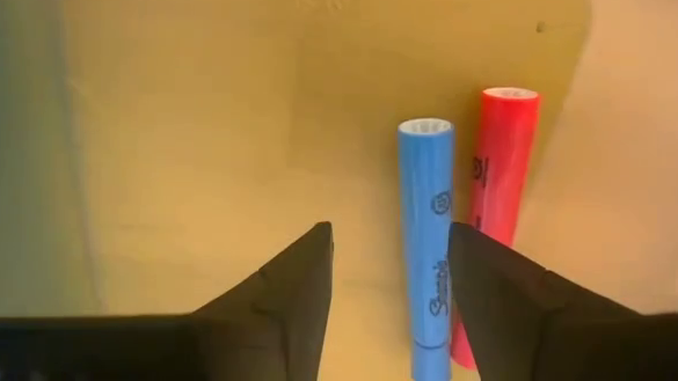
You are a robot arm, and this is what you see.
### To be centred horizontally in the shot, must the red marker at (x=508, y=121) move to the right or to the left?
left

### Is the blue marker at (x=425, y=133) positioned within 4 cm of the gripper's forward line of sight? (yes/no)
yes

### If the gripper has to reach the red marker at (x=508, y=121), which way should it move vertically in the image, up or down?
up

